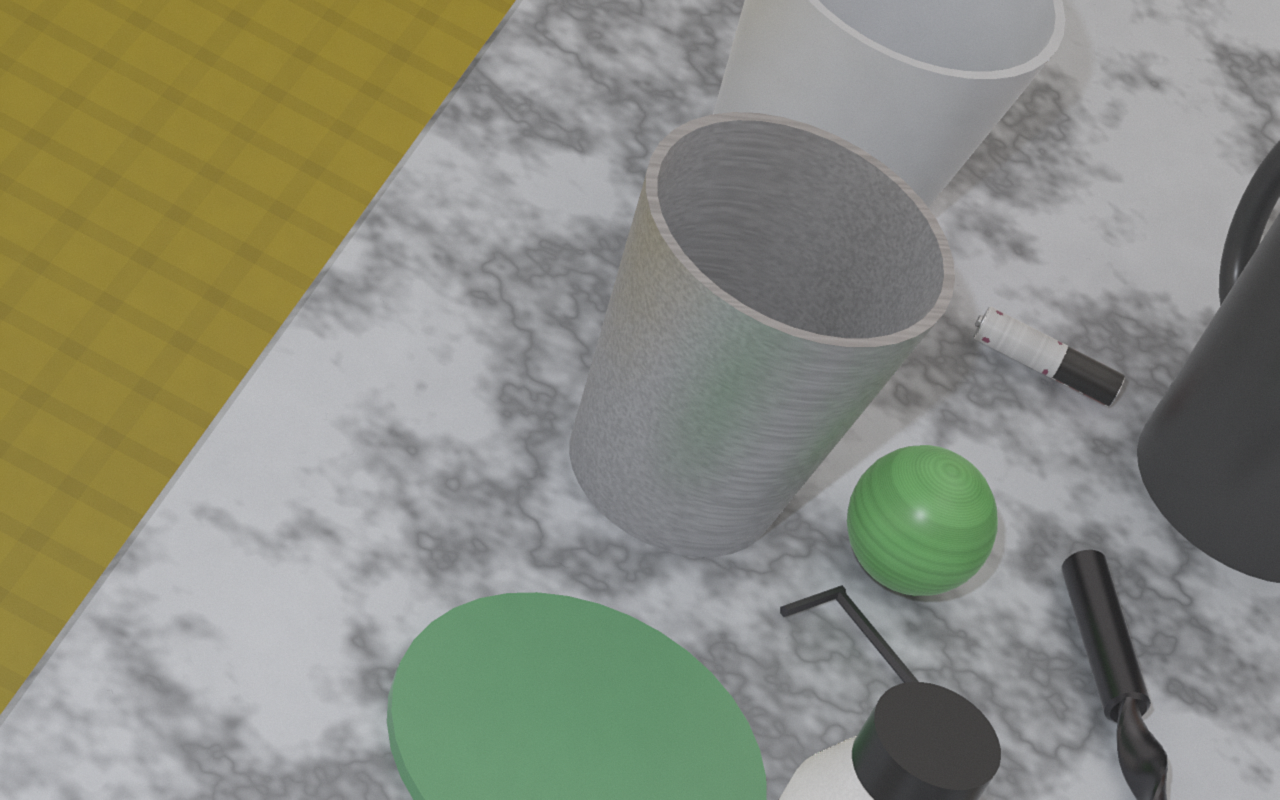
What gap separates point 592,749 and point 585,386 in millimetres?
111

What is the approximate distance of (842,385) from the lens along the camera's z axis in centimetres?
95.6

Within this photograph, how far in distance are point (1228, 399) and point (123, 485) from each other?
115.8cm

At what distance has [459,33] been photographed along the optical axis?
2.515 m

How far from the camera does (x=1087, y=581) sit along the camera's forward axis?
103.9 cm

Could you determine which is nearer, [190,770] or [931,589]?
[190,770]

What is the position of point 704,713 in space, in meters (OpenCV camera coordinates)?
(0.016, 0.078, 0.964)

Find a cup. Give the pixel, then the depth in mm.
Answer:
(725, 375), 953 mm

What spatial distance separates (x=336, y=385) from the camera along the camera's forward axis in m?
1.006

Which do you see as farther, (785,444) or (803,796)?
(785,444)

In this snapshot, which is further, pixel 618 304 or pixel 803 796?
pixel 618 304

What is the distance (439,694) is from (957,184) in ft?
0.985

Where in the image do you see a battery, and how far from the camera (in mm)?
[1048, 356], 1106 mm

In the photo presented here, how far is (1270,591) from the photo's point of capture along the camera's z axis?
1081 mm

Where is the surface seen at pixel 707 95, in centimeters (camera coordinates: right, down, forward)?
(2.0, -9.1, 115.0)

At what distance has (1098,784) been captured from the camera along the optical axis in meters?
1.003

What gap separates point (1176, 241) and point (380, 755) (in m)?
0.369

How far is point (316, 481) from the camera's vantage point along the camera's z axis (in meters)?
0.979

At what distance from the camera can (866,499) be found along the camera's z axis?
1.008m
